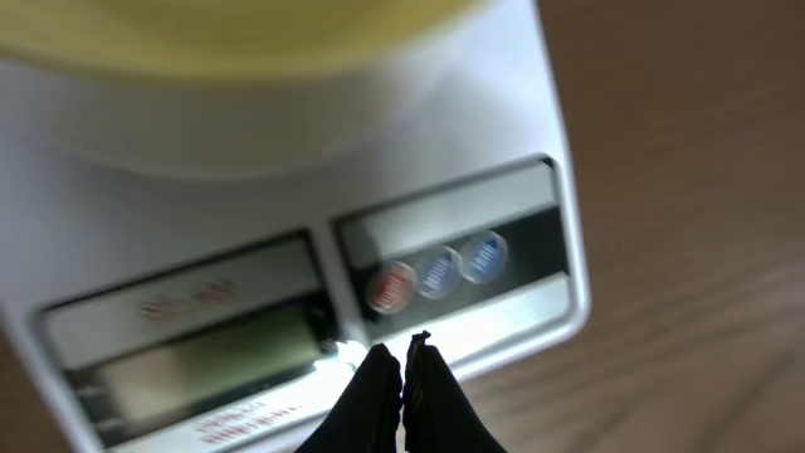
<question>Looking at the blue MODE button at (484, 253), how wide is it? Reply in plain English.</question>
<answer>1.6 cm, roughly.</answer>
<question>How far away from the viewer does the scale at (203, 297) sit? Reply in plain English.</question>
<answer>The scale at (203, 297) sits about 10.4 cm away.</answer>
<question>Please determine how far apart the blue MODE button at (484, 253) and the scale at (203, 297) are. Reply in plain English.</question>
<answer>Around 7.8 cm, point to point.</answer>
